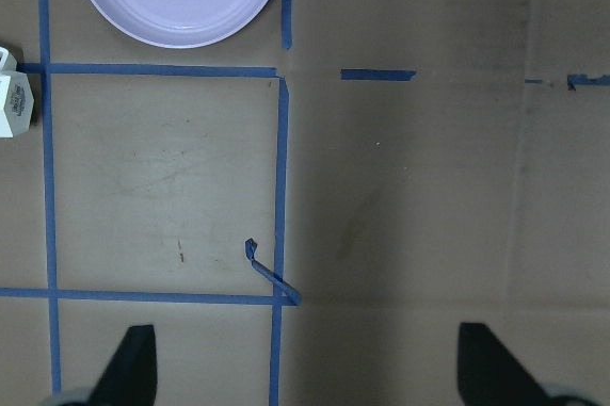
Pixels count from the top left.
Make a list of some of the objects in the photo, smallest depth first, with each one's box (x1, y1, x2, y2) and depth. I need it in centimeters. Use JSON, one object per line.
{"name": "blue tape", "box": [567, 74, 610, 90], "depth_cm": 48.9}
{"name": "blue tape", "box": [341, 69, 417, 82], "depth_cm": 49.2}
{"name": "blue tape", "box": [17, 63, 45, 74], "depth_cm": 49.8}
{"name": "blue tape", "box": [42, 71, 58, 290], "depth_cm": 49.9}
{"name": "blue tape", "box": [273, 78, 289, 277], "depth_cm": 50.0}
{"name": "blue tape", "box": [245, 239, 302, 306], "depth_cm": 52.6}
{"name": "blue tape", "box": [58, 290, 275, 306], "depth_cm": 53.1}
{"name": "blue tape", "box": [48, 291, 62, 393], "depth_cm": 53.2}
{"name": "blue tape", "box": [269, 305, 283, 406], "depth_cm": 53.5}

